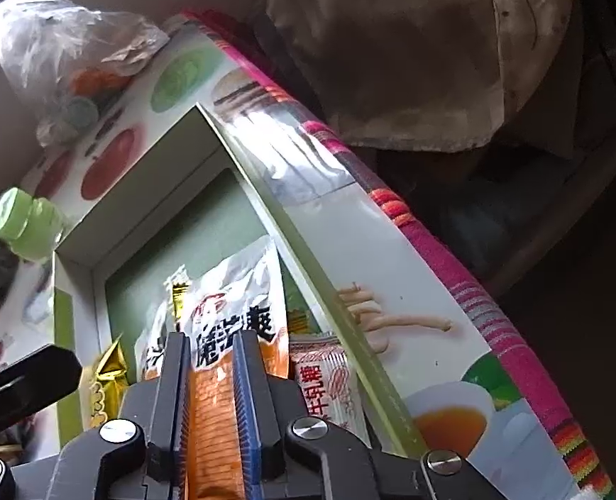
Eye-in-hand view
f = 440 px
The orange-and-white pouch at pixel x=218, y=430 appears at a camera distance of 13.3 centimeters.
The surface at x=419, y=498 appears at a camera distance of 6.9 centimeters.
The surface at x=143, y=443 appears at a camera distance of 7.4 centimeters.
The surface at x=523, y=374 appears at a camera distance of 13.0 centimeters.
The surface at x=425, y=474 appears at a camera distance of 7.2 centimeters.
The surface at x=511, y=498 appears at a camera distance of 11.0 centimeters.
